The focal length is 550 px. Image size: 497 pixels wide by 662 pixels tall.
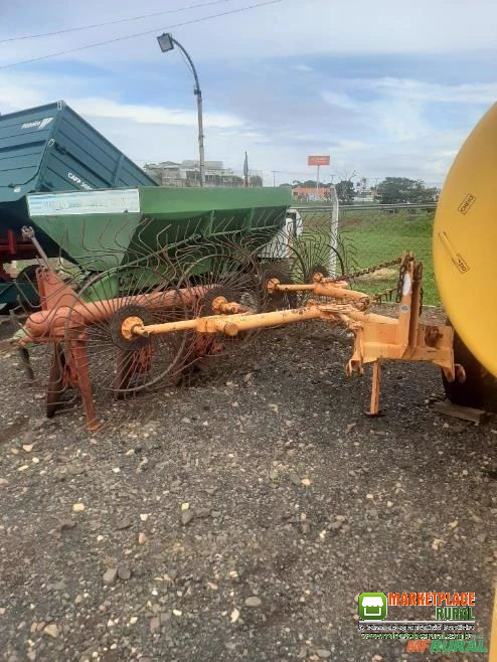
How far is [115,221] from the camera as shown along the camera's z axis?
153 inches

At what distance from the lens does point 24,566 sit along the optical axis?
90.7 inches

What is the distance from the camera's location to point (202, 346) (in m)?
4.17

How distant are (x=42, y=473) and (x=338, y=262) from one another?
176 inches

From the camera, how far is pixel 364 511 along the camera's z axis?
257 cm

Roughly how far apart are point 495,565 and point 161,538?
1.41 metres

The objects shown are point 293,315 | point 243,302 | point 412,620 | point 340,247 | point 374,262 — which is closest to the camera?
point 412,620

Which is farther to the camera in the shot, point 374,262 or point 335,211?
point 374,262

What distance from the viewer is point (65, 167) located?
5359mm

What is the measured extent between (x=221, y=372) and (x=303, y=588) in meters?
2.34

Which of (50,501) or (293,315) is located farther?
(293,315)

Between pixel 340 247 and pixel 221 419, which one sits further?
pixel 340 247

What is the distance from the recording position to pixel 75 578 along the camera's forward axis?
2.23 m

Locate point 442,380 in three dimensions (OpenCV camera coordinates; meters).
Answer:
(1.36, 0.35, 3.84)

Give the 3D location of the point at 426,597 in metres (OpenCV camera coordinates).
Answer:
(0.68, 1.02, 2.09)

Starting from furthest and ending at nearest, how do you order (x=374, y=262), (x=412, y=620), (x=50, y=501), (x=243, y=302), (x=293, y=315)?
(x=374, y=262)
(x=243, y=302)
(x=293, y=315)
(x=50, y=501)
(x=412, y=620)

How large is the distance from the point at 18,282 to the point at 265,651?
5.13m

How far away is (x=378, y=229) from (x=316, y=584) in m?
8.73

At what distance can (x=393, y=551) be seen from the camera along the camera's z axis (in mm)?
2307

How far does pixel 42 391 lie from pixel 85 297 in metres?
0.99

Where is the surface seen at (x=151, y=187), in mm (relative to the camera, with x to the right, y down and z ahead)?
(-684, -1010, 3846)

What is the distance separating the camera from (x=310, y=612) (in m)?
2.03

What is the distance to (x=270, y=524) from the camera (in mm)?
2504
